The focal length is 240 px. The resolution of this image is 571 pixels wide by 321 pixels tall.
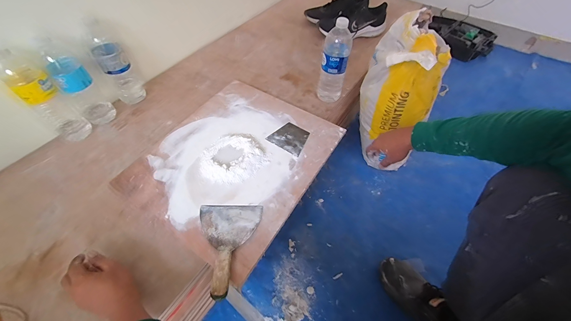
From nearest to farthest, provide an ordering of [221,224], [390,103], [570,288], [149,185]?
[570,288]
[221,224]
[149,185]
[390,103]

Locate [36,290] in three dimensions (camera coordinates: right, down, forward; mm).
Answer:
(-481, 252, 472)

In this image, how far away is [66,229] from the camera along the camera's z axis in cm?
53.9

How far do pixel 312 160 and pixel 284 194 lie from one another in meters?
0.125

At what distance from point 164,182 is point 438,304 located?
72.0 cm

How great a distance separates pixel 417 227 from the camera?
2.631ft

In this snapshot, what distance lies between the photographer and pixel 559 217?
0.323 m

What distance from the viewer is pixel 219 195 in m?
0.581

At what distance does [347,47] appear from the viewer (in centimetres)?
68.9

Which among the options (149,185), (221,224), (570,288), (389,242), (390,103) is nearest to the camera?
(570,288)

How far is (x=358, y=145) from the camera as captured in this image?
96.9 centimetres

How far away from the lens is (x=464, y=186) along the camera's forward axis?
86.9 centimetres

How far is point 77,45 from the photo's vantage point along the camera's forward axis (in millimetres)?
637

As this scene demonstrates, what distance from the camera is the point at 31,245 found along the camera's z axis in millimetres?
521

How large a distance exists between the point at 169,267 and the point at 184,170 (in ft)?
0.746

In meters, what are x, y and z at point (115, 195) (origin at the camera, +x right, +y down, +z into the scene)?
(-0.408, 0.084, 0.585)

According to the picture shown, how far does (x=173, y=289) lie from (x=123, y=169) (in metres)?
0.339

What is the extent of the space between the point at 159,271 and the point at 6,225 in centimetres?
37.7

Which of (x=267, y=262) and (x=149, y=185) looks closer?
(x=149, y=185)

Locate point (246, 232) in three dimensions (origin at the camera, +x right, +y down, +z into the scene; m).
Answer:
(-0.085, 0.156, 0.530)

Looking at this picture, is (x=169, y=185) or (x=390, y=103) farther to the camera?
(x=390, y=103)

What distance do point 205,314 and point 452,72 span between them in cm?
145.7
